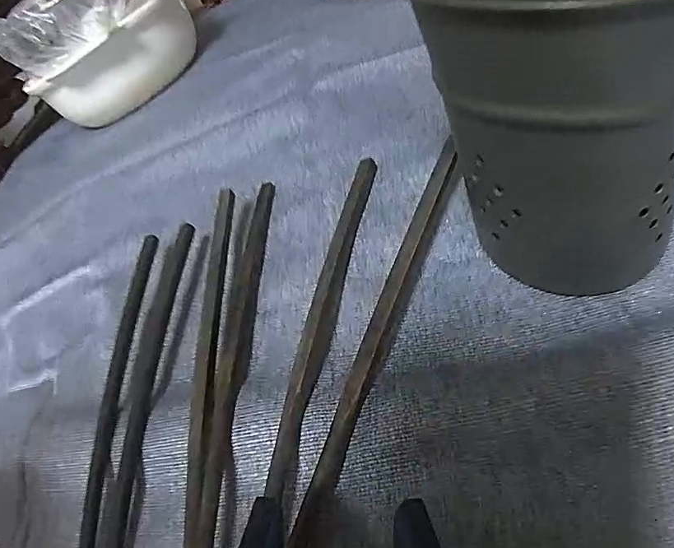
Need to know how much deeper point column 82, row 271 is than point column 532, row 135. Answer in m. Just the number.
0.167
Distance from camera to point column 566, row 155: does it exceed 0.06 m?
Yes
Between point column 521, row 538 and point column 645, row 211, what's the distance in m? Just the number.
0.096
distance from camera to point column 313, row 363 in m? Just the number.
0.170
